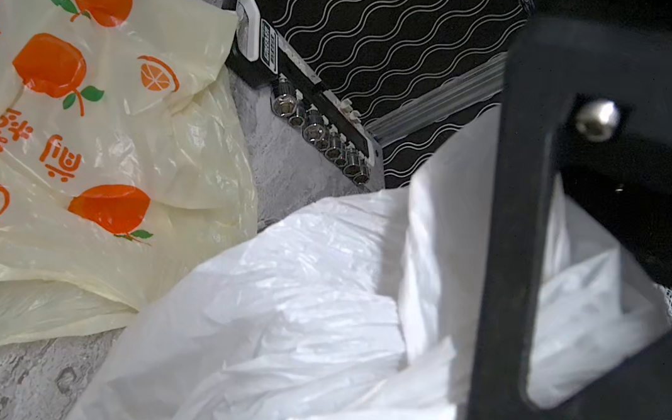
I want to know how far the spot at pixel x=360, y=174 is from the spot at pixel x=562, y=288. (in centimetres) 57.6 cm
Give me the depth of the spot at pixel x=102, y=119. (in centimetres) 29.6 cm
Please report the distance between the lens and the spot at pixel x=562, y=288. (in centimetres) 9.0 cm
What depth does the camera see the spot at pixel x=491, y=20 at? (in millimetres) 698 mm
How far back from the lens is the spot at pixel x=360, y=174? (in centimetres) 66.3 cm
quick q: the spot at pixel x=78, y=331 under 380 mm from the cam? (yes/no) Yes
